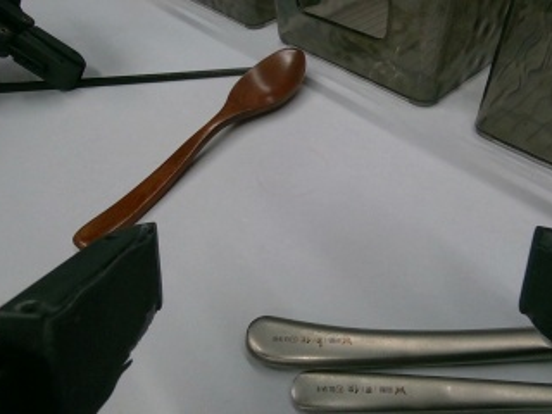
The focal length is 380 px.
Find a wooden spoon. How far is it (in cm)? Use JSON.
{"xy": [264, 88], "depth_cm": 24.1}
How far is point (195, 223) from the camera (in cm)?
19.0
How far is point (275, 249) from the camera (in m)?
0.176
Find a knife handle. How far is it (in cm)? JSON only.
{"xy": [287, 342], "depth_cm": 14.3}
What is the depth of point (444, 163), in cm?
20.1
